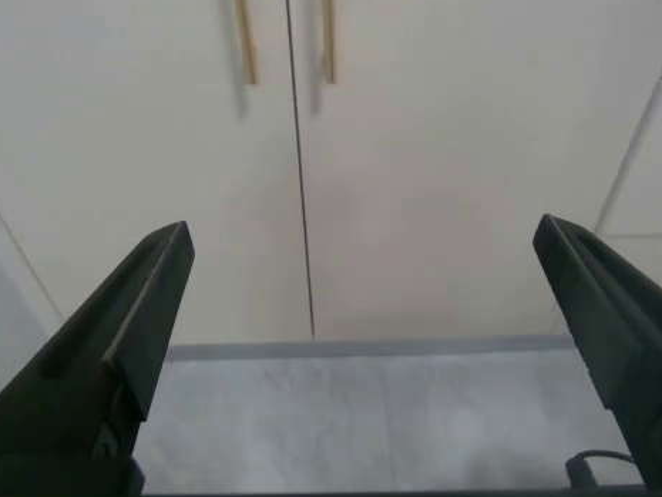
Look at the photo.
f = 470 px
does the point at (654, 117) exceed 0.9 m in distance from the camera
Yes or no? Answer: no
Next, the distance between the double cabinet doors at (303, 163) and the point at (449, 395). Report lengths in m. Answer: 0.472 m
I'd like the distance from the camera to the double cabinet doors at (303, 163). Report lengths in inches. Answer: 20.6 in
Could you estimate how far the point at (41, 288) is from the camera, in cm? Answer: 62.3 cm
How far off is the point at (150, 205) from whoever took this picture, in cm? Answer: 55.2 cm
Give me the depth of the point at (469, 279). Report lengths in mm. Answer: 650 mm
